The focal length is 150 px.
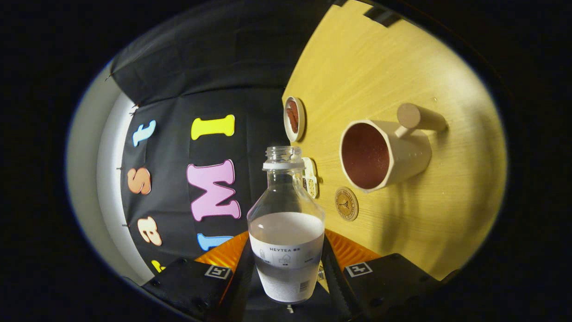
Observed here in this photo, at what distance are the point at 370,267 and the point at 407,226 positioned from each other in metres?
0.196

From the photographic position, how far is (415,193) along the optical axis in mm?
166

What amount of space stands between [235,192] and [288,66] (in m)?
0.943

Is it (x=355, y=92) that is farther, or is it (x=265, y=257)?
(x=355, y=92)

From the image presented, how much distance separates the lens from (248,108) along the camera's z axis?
0.894 m

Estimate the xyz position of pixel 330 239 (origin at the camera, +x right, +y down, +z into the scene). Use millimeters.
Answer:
(38, 77, 111)

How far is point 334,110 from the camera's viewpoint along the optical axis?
384 millimetres

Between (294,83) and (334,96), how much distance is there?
1.059 ft

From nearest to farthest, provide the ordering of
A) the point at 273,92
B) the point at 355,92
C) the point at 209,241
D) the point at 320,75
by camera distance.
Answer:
1. the point at 355,92
2. the point at 320,75
3. the point at 209,241
4. the point at 273,92

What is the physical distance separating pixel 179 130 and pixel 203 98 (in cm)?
31.0

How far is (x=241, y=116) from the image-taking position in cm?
86.7

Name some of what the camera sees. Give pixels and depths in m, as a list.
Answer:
- bottle (286, 228): 0.091 m

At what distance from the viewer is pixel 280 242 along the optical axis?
8.6 centimetres

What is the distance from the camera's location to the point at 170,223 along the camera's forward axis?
0.612 metres

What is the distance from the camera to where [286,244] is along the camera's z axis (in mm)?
85

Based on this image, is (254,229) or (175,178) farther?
(175,178)

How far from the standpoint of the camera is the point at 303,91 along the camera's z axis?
54.1cm

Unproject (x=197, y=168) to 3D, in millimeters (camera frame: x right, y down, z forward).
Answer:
(-490, 43, 733)
